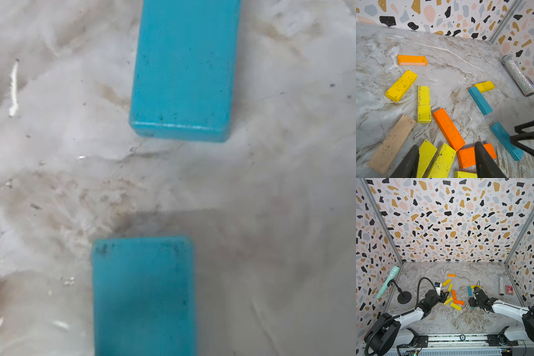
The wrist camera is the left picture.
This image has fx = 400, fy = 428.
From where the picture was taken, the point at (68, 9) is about 142 millimetres away.
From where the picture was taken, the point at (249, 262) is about 125 millimetres away.
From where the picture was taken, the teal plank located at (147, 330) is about 112 millimetres away.
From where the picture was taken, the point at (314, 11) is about 133 millimetres away.
